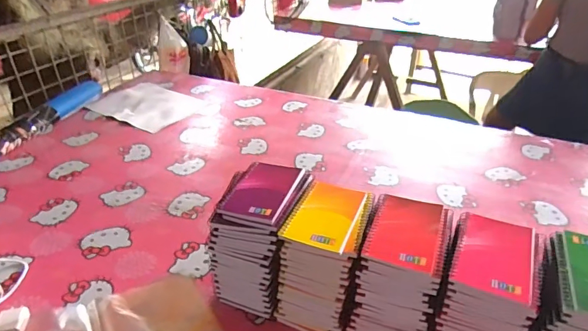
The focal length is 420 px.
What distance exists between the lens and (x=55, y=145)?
104.0cm

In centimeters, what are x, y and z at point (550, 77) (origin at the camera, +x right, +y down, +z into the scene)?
(97.7, -33.5, 161.8)

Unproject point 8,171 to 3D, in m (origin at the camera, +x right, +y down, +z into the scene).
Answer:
(-0.629, 0.014, 0.934)

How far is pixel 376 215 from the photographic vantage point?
0.553 metres

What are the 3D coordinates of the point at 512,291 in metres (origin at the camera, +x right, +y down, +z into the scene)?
(0.231, 0.134, 0.449)

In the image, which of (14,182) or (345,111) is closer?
(14,182)

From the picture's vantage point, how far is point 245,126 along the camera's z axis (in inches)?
44.05

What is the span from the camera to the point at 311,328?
0.582 meters

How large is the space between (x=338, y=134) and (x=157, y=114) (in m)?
0.503

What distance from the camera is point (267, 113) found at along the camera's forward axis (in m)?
1.185

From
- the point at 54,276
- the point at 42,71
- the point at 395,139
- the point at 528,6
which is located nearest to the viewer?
the point at 54,276

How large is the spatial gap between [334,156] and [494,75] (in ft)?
5.684

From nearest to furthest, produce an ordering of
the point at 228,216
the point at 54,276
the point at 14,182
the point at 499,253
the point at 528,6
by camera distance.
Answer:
1. the point at 499,253
2. the point at 228,216
3. the point at 54,276
4. the point at 14,182
5. the point at 528,6

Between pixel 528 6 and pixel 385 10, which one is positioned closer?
pixel 528 6

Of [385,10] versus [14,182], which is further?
[385,10]

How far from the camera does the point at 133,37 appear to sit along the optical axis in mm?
1444

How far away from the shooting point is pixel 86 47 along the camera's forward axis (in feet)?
4.167

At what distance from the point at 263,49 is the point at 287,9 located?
0.406 meters

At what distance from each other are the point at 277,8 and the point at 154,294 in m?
1.431

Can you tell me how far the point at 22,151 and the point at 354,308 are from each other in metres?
0.877

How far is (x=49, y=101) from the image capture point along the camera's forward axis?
1.174 metres

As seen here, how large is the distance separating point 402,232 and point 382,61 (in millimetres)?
1826

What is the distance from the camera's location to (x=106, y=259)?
27.79 inches
